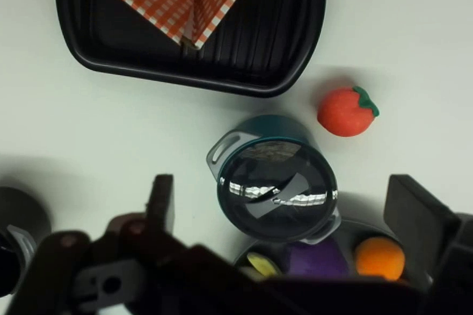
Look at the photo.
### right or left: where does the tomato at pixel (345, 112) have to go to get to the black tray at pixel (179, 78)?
left

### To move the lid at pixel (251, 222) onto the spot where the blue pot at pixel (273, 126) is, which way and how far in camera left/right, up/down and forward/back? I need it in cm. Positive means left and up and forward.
-2.2, +9.6, +0.3

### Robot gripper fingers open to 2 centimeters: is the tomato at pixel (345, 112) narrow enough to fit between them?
no

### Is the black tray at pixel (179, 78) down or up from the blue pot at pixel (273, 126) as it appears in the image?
up

